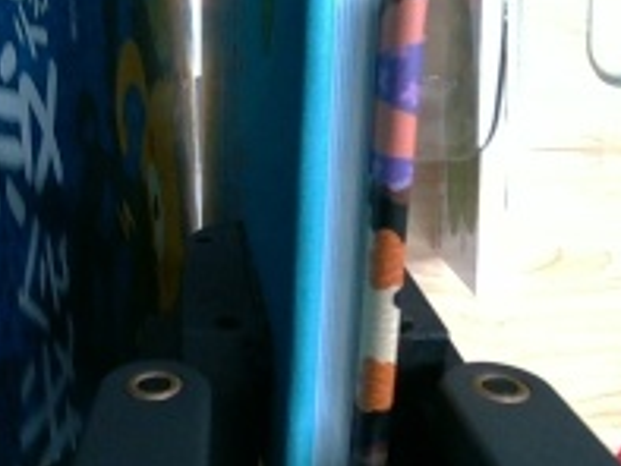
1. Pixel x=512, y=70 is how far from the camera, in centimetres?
about 27.5 centimetres
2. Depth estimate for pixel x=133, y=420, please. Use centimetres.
about 6.7 centimetres
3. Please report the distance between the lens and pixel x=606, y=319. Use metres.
about 0.489 metres
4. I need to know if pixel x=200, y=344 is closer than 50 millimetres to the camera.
no
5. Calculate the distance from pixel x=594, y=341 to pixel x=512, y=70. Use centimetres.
about 27.6 centimetres
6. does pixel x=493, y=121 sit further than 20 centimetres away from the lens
yes
